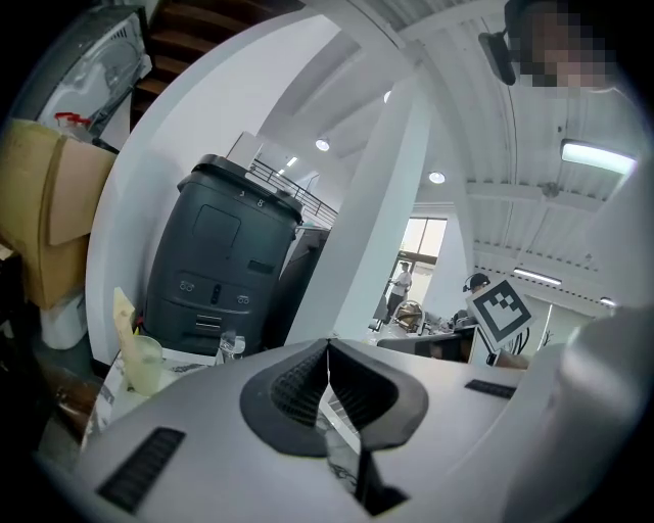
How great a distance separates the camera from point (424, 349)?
0.486 ft

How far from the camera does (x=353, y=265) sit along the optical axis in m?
0.519

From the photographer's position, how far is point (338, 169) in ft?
18.340

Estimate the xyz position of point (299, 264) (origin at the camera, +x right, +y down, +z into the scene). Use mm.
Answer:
(-175, 6, 1017)

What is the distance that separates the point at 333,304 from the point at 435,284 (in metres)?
5.465

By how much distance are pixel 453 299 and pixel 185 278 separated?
18.800 ft

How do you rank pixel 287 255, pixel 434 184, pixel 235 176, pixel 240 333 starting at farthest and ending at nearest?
pixel 434 184 > pixel 287 255 > pixel 240 333 > pixel 235 176

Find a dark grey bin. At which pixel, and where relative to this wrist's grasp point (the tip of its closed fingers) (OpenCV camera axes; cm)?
(221, 267), offset (-40.8, -3.8, 41.3)

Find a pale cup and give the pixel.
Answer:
(143,364)

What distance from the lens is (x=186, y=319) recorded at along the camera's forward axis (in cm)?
46.0

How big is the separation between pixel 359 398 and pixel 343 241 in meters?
0.554

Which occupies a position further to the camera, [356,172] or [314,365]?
[356,172]

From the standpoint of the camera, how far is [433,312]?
427.0cm

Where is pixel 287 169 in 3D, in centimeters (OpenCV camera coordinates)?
(-146.4, -360.3, 525.3)

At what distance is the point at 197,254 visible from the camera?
0.463 metres

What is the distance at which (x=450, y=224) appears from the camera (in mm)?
4544

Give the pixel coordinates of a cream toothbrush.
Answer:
[124,317]

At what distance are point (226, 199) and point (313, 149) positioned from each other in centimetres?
583.4

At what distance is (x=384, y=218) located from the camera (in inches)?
20.43

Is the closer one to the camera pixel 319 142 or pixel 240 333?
pixel 240 333
